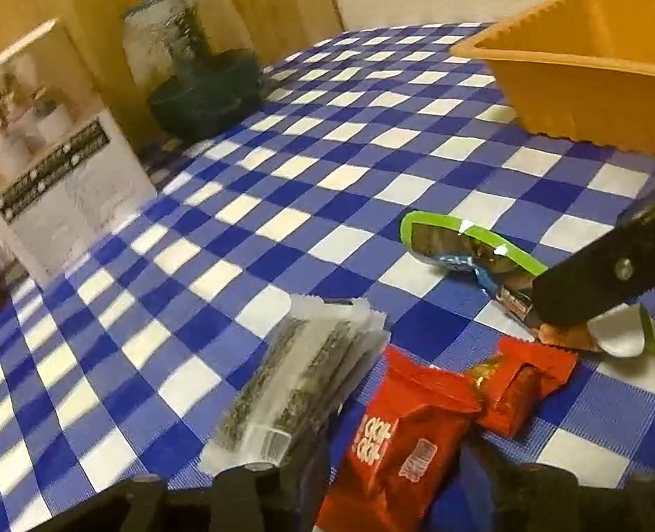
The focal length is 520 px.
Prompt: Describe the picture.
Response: Several small packets, including clear and red ones and a green-edged one, lie on a blue and white checkered tablecloth near an orange-yellow bin, with dark gripper parts at the edges.

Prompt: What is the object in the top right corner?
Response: It is an orange-yellow plastic bin or tray.

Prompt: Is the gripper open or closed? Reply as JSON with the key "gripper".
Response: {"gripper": "open"}

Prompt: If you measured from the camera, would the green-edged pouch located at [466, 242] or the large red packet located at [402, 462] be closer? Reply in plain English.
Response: Looking at the green-edged pouch located at [466, 242] and the large red packet located at [402, 462], the camera sits closer to the large red packet.

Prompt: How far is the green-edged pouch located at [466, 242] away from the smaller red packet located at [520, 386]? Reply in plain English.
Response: The 3D distance between the green-edged pouch located at [466, 242] and the smaller red packet located at [520, 386] comes to 6.3 centimeters.

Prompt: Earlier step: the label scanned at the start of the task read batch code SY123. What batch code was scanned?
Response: The batch code scanned was SY123.

